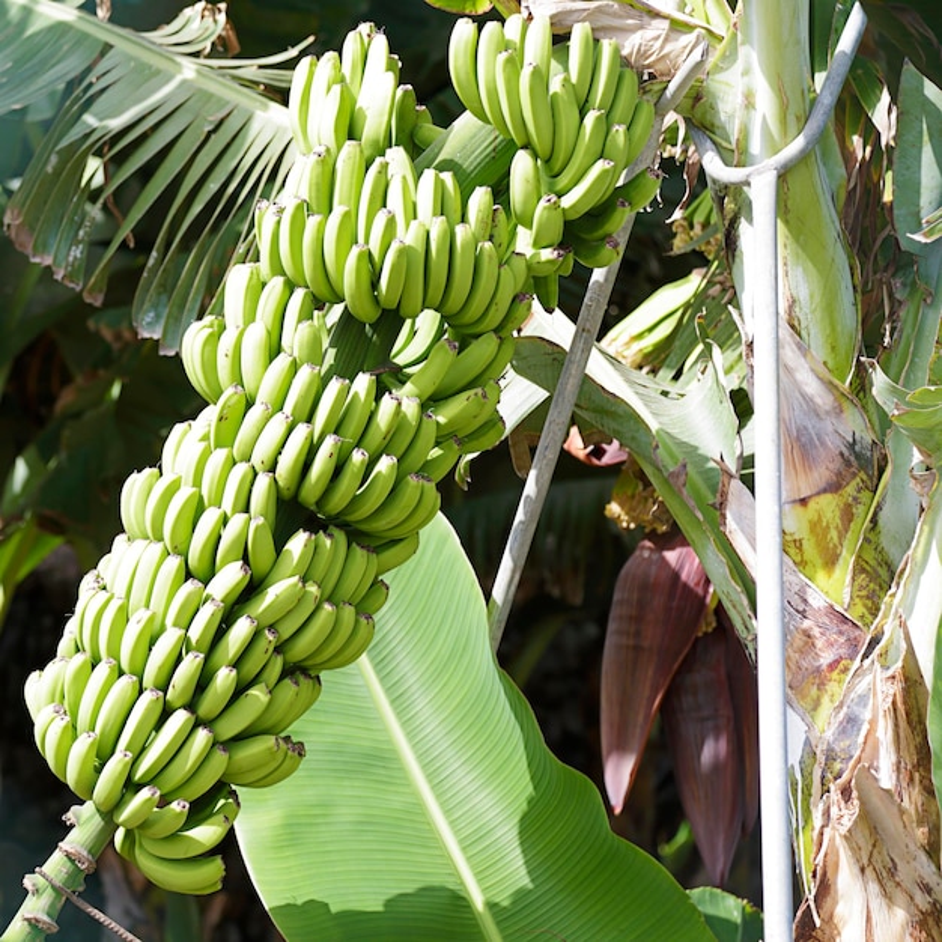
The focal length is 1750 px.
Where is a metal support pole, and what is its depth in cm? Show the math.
Pixel: (768, 568)
Opposite edges: (768, 170), (774, 941)
Span in the image = sqrt((774 - 768)**2 + (941 - 170)**2) = 771 px
Physical span ~ 82.4 cm
Distance = focal length * physical span / span in the image = 1750 * 82.4 / 771 = 187.0 cm
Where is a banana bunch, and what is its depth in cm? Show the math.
Pixel: (321, 426)
Opposite edges: (116, 841), (543, 23)
Span in the image = sqrt((543 - 116)**2 + (841 - 23)**2) = 923 px
Physical span ~ 100.1 cm
Distance = focal length * physical span / span in the image = 1750 * 100.1 / 923 = 189.8 cm
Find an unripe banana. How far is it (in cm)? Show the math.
Pixel: (489, 74)
Opposite edges: (488, 21), (501, 136)
Span in the image = sqrt((501 - 488)**2 + (136 - 21)**2) = 116 px
Physical span ~ 12.9 cm
Distance = focal length * physical span / span in the image = 1750 * 12.9 / 116 = 194.6 cm
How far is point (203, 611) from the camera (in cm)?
180.0
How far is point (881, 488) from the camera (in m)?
2.115
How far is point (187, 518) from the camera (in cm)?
185.0
